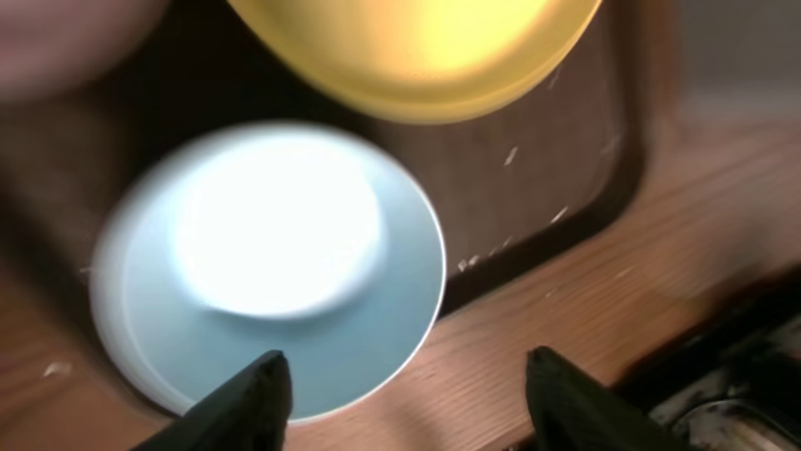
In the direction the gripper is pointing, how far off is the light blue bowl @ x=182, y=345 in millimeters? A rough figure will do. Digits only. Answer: 53
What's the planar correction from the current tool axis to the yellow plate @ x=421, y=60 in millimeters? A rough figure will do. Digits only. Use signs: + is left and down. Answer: (-8, -59)
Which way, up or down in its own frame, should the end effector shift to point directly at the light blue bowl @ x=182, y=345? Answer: down
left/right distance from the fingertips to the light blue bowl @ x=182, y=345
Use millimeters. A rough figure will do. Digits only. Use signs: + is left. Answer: 88
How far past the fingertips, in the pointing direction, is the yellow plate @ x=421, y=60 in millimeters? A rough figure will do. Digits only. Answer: 124
